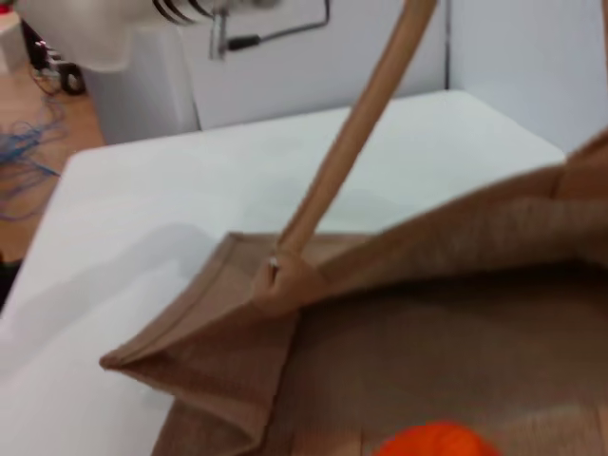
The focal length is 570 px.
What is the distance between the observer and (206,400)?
13.16 inches

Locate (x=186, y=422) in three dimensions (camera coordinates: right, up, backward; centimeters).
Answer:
(-7.3, -11.4, -34.1)

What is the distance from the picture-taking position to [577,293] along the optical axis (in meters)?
0.40

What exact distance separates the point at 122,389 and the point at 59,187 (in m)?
0.40

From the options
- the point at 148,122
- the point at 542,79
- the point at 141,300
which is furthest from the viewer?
the point at 148,122

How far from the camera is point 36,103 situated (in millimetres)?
3349

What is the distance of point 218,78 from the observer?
2.701 feet

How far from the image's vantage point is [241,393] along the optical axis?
34.2 centimetres

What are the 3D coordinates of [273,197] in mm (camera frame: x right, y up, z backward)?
(-41, 35, -628)

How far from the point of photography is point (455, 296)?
40.8 cm

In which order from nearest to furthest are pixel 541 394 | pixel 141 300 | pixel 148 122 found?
pixel 541 394
pixel 141 300
pixel 148 122

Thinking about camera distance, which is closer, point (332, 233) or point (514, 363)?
point (514, 363)

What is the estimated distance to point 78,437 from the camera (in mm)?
349

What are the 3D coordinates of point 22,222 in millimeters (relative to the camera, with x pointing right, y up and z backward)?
(-1045, 24, -2108)

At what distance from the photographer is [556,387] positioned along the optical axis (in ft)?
1.09

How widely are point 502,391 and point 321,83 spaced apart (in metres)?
0.62

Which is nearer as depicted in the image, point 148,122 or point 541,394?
point 541,394

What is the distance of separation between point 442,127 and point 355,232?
0.29 metres

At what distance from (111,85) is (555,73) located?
2.362ft

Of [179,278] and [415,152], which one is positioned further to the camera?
[415,152]

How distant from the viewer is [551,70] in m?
0.66

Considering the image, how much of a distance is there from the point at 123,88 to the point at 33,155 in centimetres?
195.5

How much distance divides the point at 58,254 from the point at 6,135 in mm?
2746
